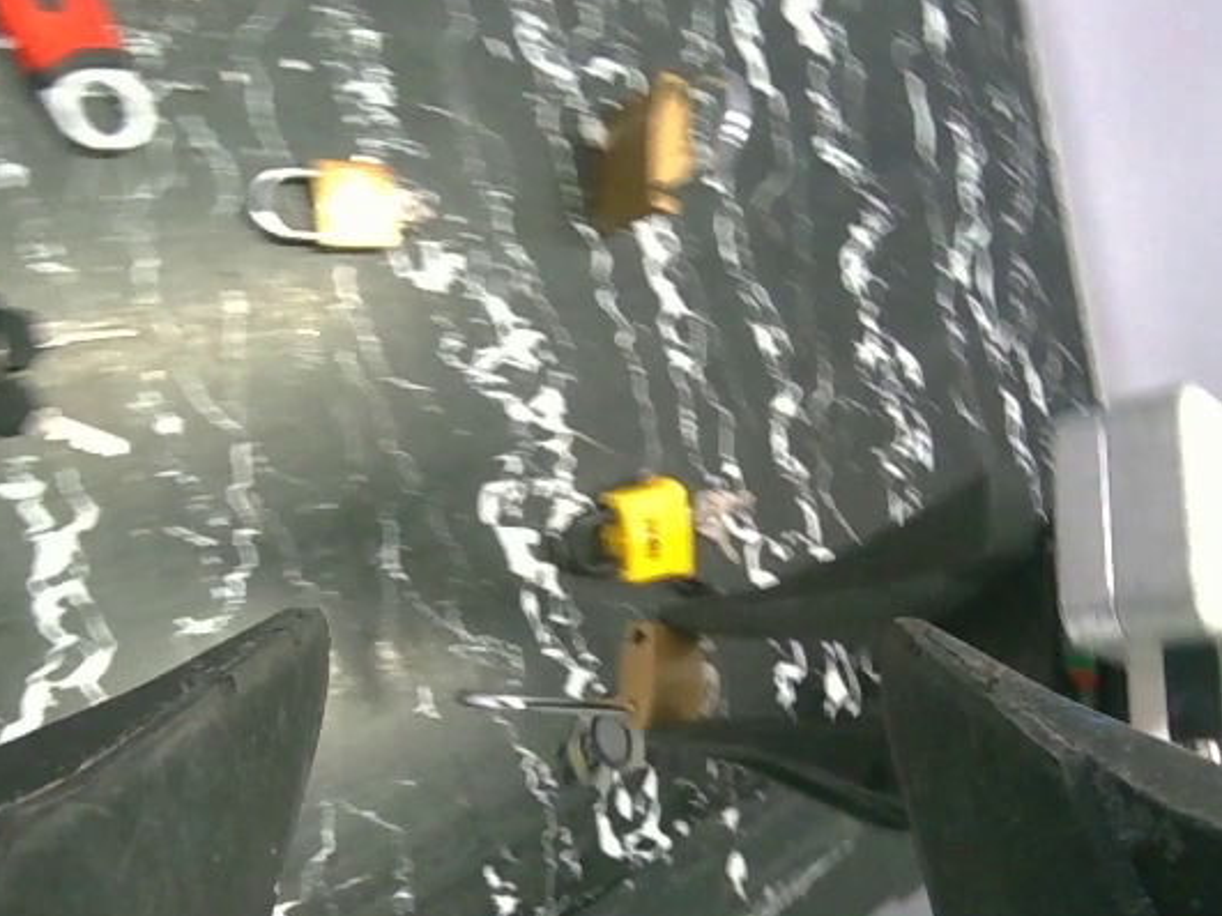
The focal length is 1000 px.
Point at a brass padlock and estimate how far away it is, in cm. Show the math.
Pixel: (364, 208)
Edge pixels: (247, 204), (419, 204)
Size in the image = 419 - 247 = 172 px
Real size ≈ 7.5 cm
Distance = focal length * real size / size in the image = 1000 * 7.5 / 172 = 43.6 cm
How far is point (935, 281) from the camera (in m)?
0.664
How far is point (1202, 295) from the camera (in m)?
0.747
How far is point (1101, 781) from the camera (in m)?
0.083
